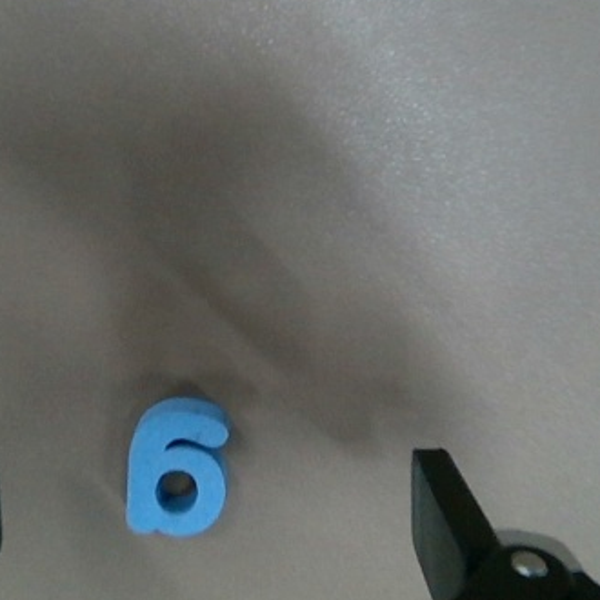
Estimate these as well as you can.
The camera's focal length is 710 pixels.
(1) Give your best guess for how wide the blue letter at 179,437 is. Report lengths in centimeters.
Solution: Probably around 2.2 centimeters.
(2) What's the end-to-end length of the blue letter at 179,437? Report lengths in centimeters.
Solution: About 3.4 centimeters.
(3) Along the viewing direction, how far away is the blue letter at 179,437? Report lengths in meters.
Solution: Approximately 0.166 meters.
